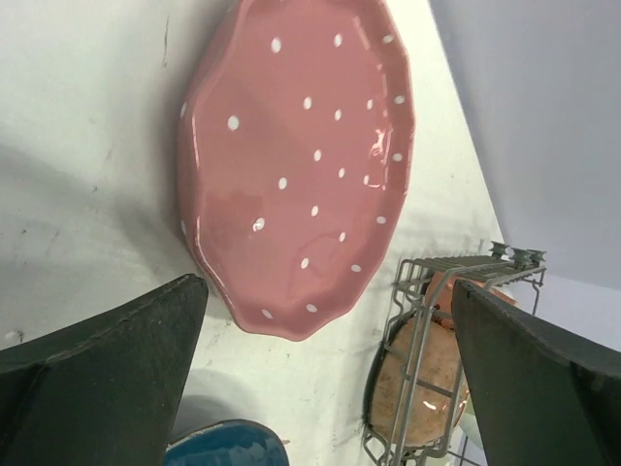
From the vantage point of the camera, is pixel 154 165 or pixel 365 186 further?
pixel 365 186

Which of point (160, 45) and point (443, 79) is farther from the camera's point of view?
point (443, 79)

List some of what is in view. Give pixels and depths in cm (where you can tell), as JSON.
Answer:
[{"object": "pink white-dotted plate", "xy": [306, 165], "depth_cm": 24.0}, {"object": "dark blue leaf-shaped dish", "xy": [223, 449]}, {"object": "rack wall", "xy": [417, 291]}]

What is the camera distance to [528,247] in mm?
791

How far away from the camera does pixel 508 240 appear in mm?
797

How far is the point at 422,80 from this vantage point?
356 mm

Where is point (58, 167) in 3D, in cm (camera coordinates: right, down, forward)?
(-8.3, -2.2, 14.5)

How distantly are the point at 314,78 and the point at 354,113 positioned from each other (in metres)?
0.045

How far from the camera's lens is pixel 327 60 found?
9.25 inches

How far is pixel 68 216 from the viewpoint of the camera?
0.151 meters

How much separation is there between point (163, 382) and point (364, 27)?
0.735 ft

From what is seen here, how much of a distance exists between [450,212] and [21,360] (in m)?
0.467

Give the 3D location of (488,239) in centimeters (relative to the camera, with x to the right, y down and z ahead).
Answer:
(29.3, 1.0, 66.9)

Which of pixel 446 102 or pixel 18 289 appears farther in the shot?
pixel 446 102

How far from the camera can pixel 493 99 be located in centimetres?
43.6

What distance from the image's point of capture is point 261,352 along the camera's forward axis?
253mm

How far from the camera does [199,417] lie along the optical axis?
22.2cm
